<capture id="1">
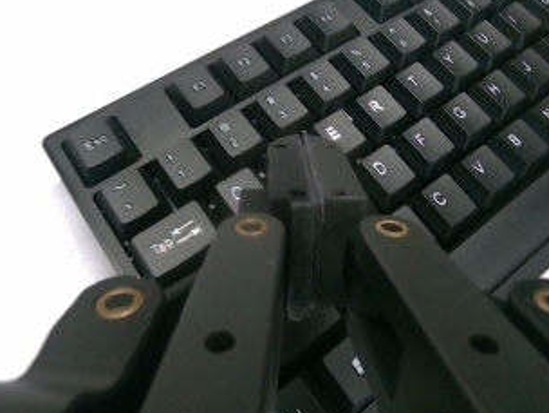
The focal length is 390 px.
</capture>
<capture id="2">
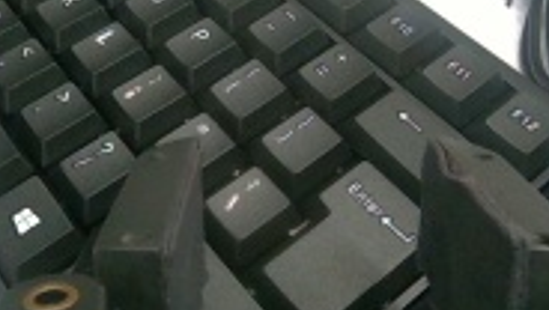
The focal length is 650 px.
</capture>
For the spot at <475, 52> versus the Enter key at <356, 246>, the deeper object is the spot at <475, 52>.
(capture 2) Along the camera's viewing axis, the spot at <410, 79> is 15.5cm out.
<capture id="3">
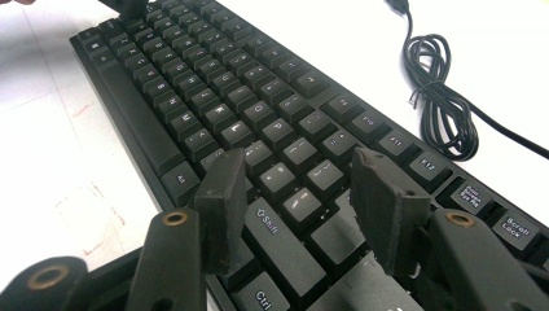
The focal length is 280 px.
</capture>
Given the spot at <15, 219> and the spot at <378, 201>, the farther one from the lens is the spot at <15, 219>.
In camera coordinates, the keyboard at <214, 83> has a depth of 18.5cm.
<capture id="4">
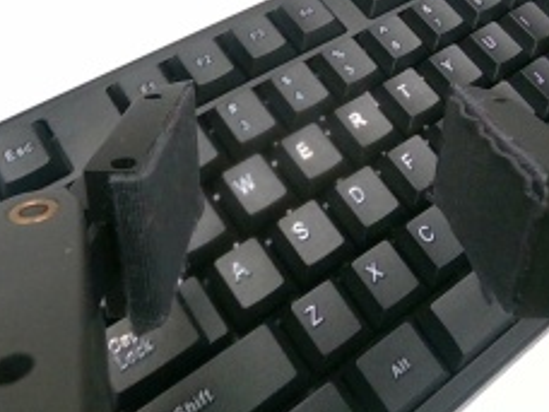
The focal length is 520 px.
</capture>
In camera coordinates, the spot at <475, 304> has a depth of 13.3cm.
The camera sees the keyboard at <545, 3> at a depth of 17.6cm.
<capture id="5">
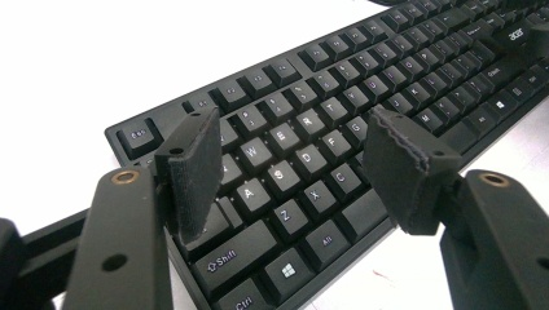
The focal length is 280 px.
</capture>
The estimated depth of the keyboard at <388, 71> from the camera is 19.1cm.
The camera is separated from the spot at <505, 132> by 20.5cm.
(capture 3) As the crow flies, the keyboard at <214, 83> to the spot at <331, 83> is 7.6cm.
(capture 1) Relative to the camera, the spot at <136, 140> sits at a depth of 12.6cm.
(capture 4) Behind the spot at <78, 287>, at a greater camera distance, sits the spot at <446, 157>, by 4.2cm.
